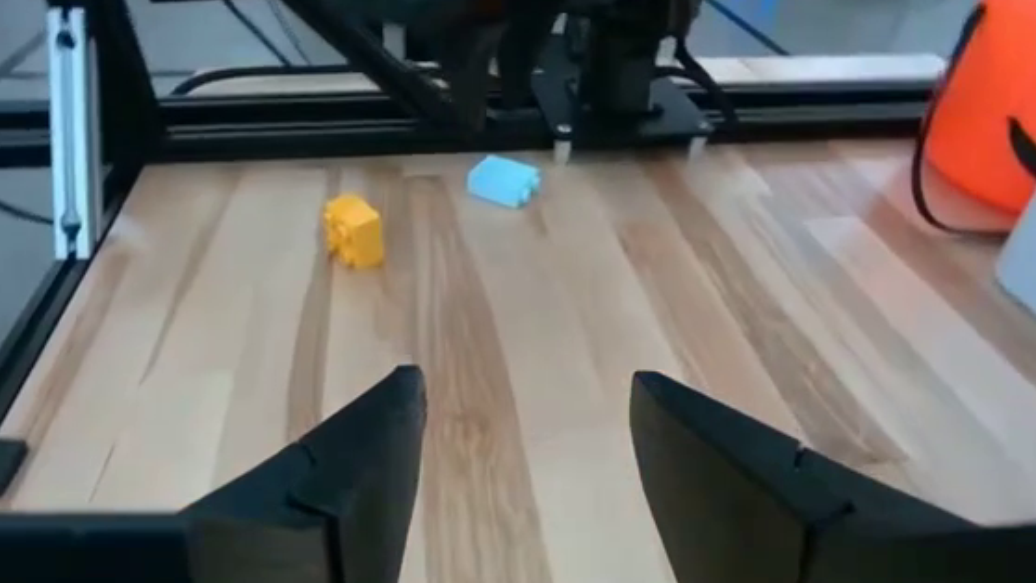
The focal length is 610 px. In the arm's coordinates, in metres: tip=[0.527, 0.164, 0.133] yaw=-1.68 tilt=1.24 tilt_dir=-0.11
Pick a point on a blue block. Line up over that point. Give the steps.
Blue block: pixel (504, 182)
Spot straight below the gripper: below the image
Error right in the image: about 0.011 m
Error up in the image: about 0.285 m
Image right, in the arm's axes = (cos(yaw), sin(yaw)) = (cos(-1.68), sin(-1.68)) = (-0.109, -0.994)
Image up, in the arm's axes = (-sin(yaw), cos(yaw)) = (0.994, -0.109)
Move = error right * image right + error up * image up = 0.011 * (-0.109, -0.994) + 0.285 * (0.994, -0.109) = (0.282, -0.042) m
Target = tip + move = (0.527, 0.164) + (0.282, -0.042) = (0.809, 0.122) m
Length of the move = sqrt(0.282^2 + (-0.042)^2) = 0.285 m
Lined up before moving (within 0.02 m)? 0.285 >= 0.02, so no
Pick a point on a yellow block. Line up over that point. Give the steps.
Yellow block: pixel (353, 229)
Spot straight below the gripper: below the image
Error right in the image: about -0.076 m
Error up in the image: about 0.210 m
Image right, in the arm's axes = (cos(yaw), sin(yaw)) = (cos(-1.68), sin(-1.68)) = (-0.109, -0.994)
Image up, in the arm's axes = (-sin(yaw), cos(yaw)) = (0.994, -0.109)
Move = error right * image right + error up * image up = -0.076 * (-0.109, -0.994) + 0.210 * (0.994, -0.109) = (0.217, 0.053) m
Target = tip + move = (0.527, 0.164) + (0.217, 0.053) = (0.744, 0.217) m
Length of the move = sqrt(0.217^2 + 0.053^2) = 0.223 m
Lined up before moving (within 0.02 m)? 0.223 >= 0.02, so no
